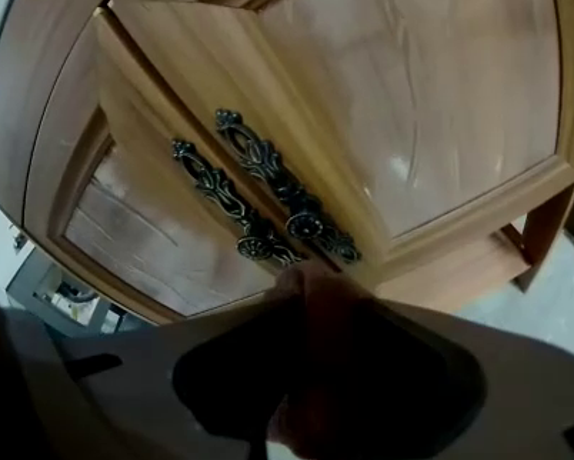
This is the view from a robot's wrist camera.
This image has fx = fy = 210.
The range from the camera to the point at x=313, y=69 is 7.8 cm.
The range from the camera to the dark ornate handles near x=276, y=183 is 11.8 cm.
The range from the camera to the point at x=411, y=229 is 14.9 cm.
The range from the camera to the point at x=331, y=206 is 13.0 cm.
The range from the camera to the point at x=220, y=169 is 11.4 cm.
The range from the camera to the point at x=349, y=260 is 16.9 cm.
